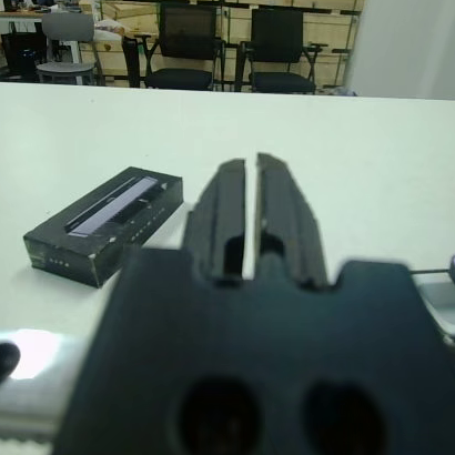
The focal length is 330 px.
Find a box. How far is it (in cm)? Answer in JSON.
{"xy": [79, 244], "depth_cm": 19.9}
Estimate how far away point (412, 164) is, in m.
0.389
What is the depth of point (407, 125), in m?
0.515
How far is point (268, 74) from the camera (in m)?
2.100
